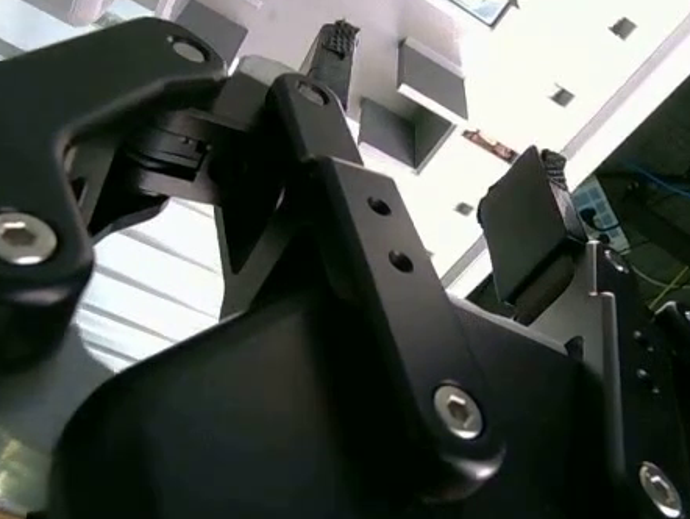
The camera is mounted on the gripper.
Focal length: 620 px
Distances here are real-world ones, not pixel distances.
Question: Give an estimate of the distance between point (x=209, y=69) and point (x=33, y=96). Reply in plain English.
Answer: The straight-line distance between point (x=209, y=69) and point (x=33, y=96) is 3.3 cm.

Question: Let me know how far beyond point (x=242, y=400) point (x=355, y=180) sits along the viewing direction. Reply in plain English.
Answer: How much farther point (x=355, y=180) is than point (x=242, y=400) from the camera: 2.7 cm.

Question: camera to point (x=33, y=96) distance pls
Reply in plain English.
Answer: Seen from the camera, point (x=33, y=96) lies at a depth of 8.2 cm.

